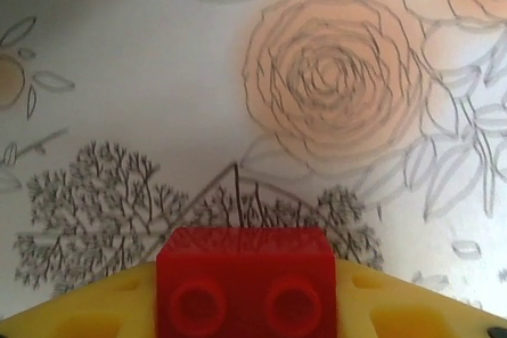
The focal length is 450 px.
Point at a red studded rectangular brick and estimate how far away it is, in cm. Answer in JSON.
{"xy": [247, 308], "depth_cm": 7.3}
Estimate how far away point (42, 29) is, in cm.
10.4
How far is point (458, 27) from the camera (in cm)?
9.1
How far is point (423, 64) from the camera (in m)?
0.092
